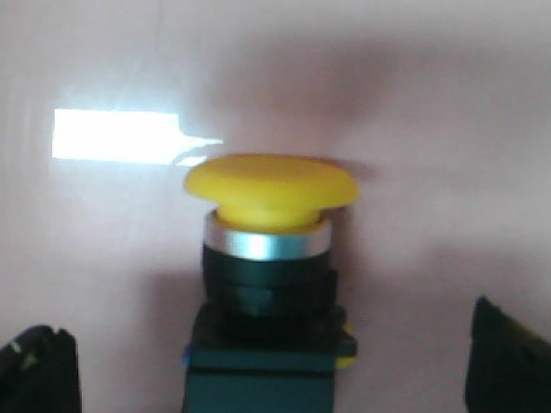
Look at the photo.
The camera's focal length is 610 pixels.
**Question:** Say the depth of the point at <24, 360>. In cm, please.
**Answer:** 9.7 cm.

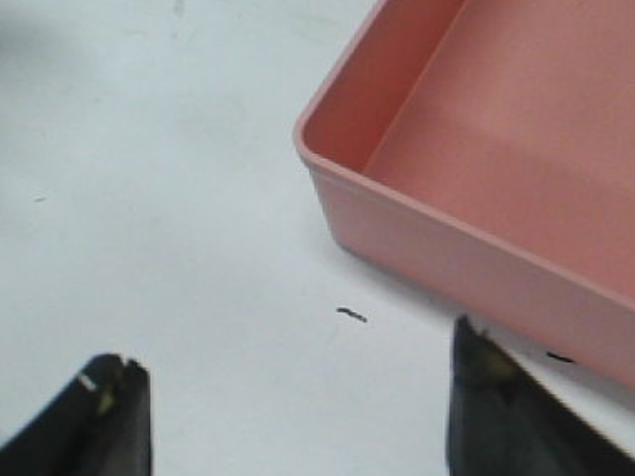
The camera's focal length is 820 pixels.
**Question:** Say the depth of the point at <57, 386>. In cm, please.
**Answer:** 39.4 cm.

